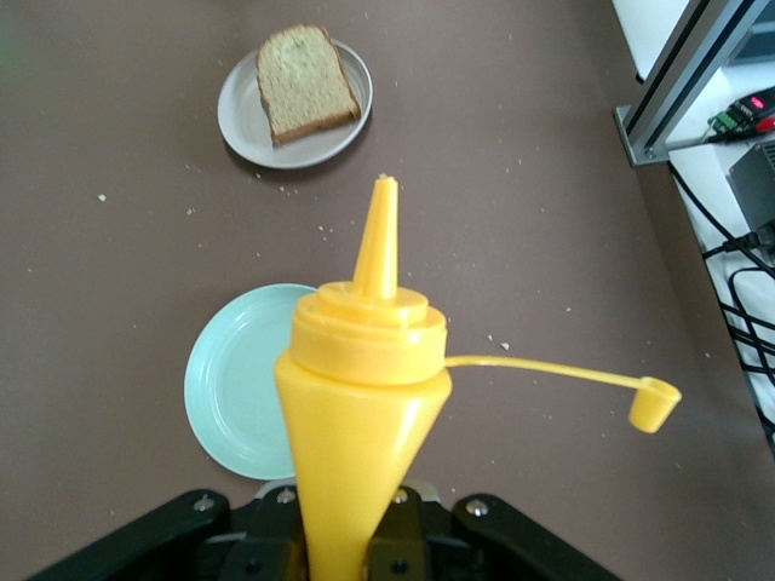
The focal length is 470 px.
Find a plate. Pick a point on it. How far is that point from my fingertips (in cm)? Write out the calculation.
Where the fingertips would meet: pixel (360, 463), depth ~ 16.4 cm
Plate: pixel (233, 402), depth ~ 49.3 cm
Forward = object depth - fingertip depth = 49.3 - 16.4 = 32.9 cm
Right of the fingertips ~ -15.6 cm
Down from the fingertips ~ 5.6 cm
Distance = sqrt(forward**2 + right**2 + down**2) = sqrt(32.9**2 + (-15.6)**2 + 5.6**2) = 36.8 cm
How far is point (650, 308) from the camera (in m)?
0.484
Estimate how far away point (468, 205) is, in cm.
54.2
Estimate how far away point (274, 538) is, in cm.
9.6
